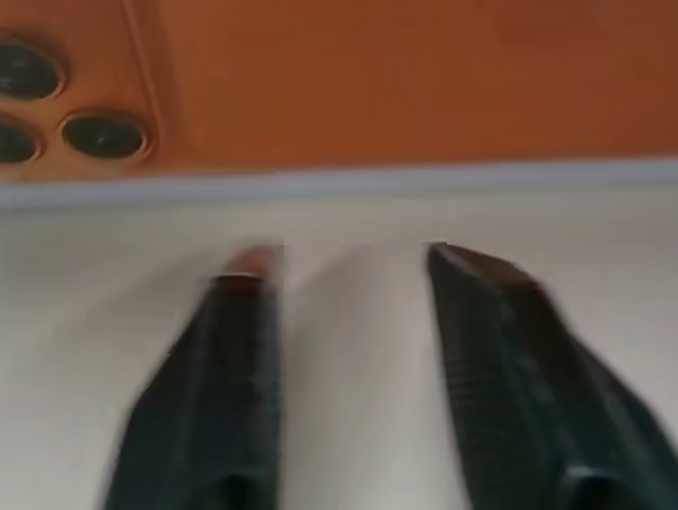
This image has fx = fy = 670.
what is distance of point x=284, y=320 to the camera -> About 10.4 centimeters.
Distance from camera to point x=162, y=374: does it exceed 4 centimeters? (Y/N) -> Y.
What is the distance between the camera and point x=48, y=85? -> About 9.0 centimeters.
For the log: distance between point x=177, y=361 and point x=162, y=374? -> About 0.2 centimeters.
